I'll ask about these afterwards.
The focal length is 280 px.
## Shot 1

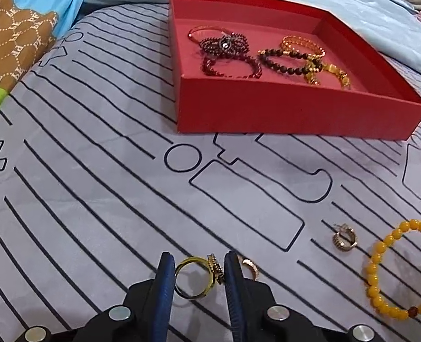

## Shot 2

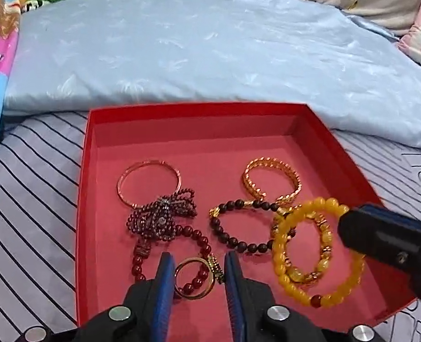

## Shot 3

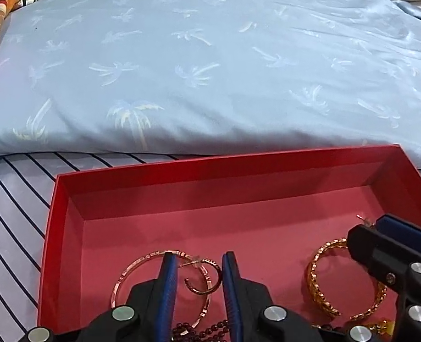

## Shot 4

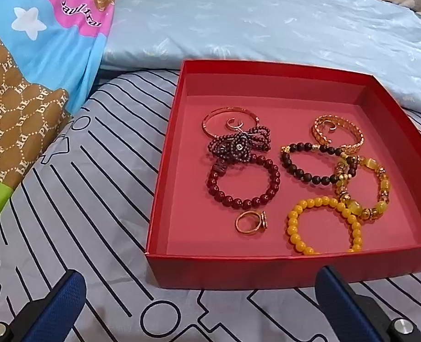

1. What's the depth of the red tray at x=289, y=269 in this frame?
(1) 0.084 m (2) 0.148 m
2
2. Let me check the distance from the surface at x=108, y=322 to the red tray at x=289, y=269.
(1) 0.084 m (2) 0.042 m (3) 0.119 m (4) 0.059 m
3
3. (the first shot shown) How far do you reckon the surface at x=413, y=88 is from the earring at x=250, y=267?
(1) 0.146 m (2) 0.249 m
2
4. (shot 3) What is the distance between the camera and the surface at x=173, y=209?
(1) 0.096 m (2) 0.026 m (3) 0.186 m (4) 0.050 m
3
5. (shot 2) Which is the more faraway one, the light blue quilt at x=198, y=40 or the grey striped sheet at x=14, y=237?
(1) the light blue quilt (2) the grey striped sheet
1
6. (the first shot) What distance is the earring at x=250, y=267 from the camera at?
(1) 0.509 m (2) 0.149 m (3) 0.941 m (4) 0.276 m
2
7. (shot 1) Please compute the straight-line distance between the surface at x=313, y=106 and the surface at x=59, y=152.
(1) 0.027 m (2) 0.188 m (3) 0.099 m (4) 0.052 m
2
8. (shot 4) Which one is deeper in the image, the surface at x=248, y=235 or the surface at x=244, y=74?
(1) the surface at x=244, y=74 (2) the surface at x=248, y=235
1
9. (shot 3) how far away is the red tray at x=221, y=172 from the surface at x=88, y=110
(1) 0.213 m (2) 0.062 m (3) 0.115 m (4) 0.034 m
3
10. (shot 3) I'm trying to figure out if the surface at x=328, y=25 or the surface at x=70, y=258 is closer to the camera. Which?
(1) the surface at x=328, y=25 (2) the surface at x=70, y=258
2
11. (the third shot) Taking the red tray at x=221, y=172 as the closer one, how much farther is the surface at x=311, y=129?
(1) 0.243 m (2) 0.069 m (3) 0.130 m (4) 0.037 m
4
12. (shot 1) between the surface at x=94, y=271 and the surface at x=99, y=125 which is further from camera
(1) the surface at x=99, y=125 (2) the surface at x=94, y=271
1
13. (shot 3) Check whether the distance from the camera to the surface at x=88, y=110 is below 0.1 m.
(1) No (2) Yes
1
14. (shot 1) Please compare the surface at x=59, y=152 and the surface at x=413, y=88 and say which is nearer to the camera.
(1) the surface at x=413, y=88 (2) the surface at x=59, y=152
2
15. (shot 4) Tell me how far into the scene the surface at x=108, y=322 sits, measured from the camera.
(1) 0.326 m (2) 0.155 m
2
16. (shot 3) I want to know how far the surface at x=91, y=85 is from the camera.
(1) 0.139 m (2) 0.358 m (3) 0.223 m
3
